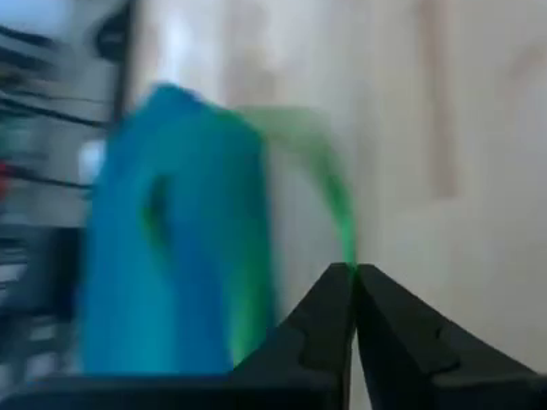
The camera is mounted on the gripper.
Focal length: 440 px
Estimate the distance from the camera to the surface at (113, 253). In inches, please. 12.2 in
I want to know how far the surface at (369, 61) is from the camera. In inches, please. 8.4 in
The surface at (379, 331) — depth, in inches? 3.1 in
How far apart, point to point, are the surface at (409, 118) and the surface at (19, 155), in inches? 141.9 in
